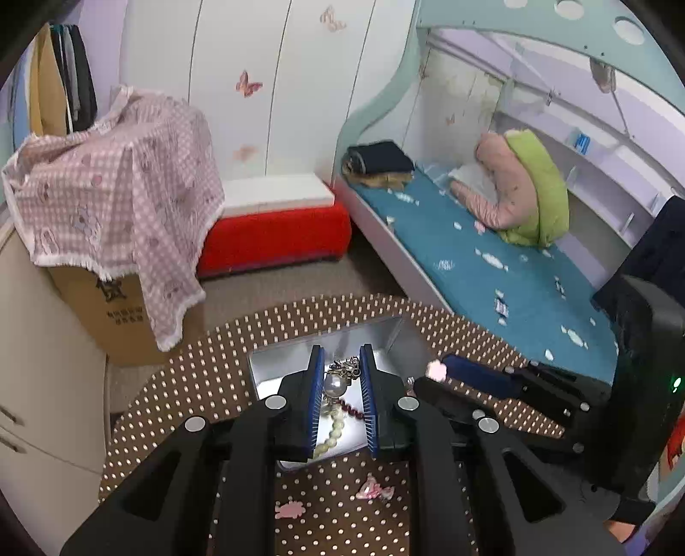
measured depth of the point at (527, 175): 1.008 m
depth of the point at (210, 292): 1.157 m
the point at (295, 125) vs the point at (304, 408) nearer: the point at (304, 408)
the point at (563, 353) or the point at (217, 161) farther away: the point at (217, 161)
